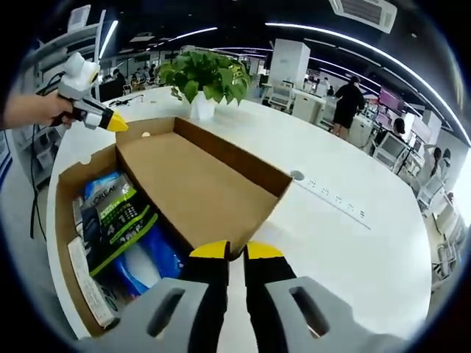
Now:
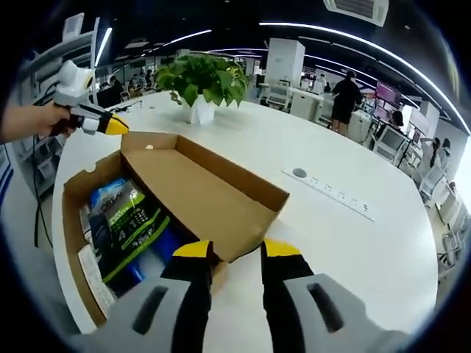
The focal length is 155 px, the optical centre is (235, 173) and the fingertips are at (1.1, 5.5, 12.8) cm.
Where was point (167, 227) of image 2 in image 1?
[155, 224]
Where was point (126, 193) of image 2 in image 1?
[118, 187]
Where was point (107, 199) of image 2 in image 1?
[100, 192]
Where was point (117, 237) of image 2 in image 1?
[106, 232]
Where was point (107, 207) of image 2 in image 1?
[99, 200]
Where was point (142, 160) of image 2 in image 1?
[136, 151]
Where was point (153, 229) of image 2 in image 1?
[141, 225]
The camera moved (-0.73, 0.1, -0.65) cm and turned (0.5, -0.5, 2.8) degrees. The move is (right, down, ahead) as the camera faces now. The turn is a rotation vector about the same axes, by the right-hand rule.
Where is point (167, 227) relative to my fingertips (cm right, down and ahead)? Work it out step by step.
In image 1: (155, 224)
Lens distortion: too large to triangulate
Depth ~ 15.1 cm
Right of the camera ~ -7.4 cm
Down from the camera ~ 5.8 cm
Offset = (right, down, depth) - fingertips = (-7.4, 5.8, 15.1) - (1.1, 5.5, 12.8) = (-8.5, 0.3, 2.3) cm
If I closed now, would that point be between the fingertips? no
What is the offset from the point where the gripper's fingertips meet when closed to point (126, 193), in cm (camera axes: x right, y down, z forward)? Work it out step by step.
In image 1: (118, 187)
Lens distortion: too large to triangulate
Depth ~ 20.6 cm
Right of the camera ~ -17.9 cm
Down from the camera ~ 3.3 cm
Offset = (right, down, depth) - fingertips = (-17.9, 3.3, 20.6) - (1.1, 5.5, 12.8) = (-19.0, -2.2, 7.8) cm
If I closed now, would that point be between the fingertips? no
